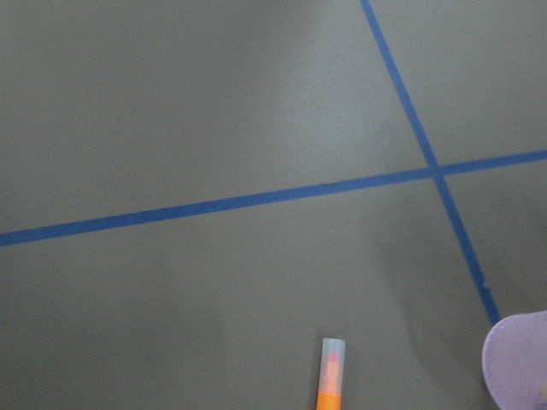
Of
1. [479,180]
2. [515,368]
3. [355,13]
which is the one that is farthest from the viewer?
[355,13]

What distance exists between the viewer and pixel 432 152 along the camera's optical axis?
0.356 m

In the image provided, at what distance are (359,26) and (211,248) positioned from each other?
273 millimetres

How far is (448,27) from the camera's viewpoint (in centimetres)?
41.4

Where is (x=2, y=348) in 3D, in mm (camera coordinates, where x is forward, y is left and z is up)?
(270, 186, -98)

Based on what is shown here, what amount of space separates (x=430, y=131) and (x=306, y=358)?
22.9cm

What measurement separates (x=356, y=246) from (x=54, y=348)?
0.232m

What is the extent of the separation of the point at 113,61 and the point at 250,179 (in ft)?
0.570

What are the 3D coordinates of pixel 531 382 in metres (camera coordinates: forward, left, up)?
(0.267, -0.175, -0.119)

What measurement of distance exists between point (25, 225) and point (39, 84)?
5.20 inches

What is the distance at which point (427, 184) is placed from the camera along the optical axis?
0.343 m

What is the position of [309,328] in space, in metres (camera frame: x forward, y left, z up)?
(0.291, -0.027, -0.089)

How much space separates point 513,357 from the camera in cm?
27.5

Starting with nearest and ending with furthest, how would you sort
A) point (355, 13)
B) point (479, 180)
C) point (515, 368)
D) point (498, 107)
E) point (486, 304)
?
point (515, 368), point (486, 304), point (479, 180), point (498, 107), point (355, 13)

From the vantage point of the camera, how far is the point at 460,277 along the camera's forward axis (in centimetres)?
31.4

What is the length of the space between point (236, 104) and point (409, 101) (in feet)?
0.536

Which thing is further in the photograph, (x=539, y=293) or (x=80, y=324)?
(x=539, y=293)

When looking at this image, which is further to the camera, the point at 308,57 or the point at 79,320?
the point at 308,57

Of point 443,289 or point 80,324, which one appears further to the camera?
point 443,289

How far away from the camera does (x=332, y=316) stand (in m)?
0.295

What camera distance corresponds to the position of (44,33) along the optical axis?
370 millimetres

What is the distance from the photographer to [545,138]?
14.61 inches

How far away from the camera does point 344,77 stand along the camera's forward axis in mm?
379
